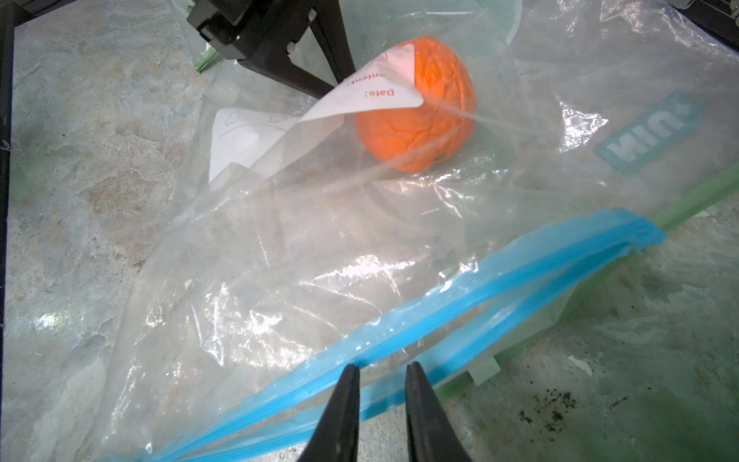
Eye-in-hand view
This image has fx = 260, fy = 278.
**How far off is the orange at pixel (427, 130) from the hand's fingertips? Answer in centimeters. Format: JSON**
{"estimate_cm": 10.9}

